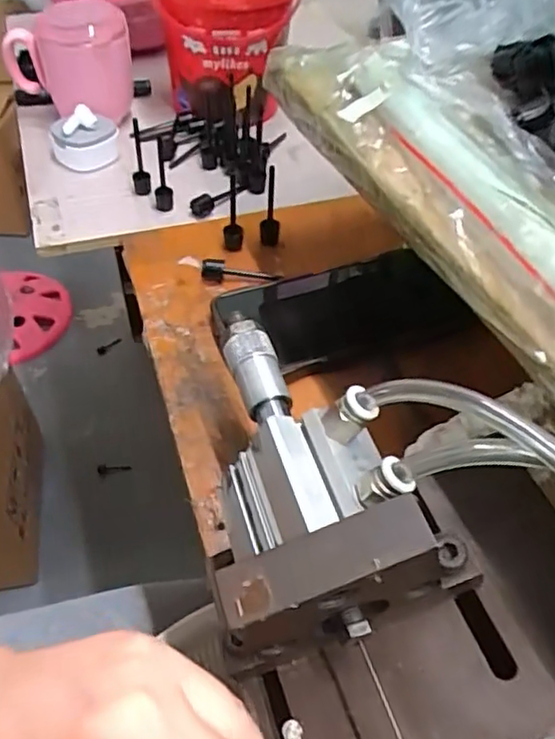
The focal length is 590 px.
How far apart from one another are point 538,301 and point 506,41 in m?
0.168

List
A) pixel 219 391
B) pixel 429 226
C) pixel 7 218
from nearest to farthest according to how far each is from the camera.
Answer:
pixel 429 226, pixel 219 391, pixel 7 218

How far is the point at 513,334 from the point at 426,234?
0.061 metres

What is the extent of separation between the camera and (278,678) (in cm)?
23.6

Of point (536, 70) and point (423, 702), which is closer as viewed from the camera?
point (423, 702)

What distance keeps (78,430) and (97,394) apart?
99 mm

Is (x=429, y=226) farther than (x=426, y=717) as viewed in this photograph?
Yes

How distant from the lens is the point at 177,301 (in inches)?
15.87

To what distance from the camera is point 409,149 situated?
27.8 cm

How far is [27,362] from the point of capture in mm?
1263

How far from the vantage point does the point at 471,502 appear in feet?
1.076

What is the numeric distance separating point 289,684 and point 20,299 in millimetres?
1285

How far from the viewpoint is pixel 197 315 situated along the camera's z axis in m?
0.394

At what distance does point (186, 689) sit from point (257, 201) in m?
0.400

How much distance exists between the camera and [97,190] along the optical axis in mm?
482

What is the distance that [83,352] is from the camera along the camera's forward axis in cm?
128.2

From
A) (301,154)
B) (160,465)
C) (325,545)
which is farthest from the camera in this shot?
(160,465)

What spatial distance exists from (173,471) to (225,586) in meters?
0.960

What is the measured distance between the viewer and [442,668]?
0.743 ft

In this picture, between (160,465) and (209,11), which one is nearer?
(209,11)

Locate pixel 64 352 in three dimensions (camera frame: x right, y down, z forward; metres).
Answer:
(-0.470, -0.039, 1.274)

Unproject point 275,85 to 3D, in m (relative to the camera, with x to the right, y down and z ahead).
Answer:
(-0.002, -0.178, 0.364)

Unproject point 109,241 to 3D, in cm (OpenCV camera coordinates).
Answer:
(-13.2, -10.1, 45.5)
